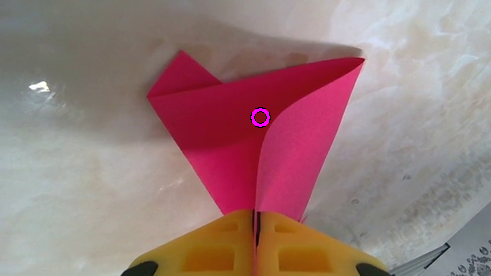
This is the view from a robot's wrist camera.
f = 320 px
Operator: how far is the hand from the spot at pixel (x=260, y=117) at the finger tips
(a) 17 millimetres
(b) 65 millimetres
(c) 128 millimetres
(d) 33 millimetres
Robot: d
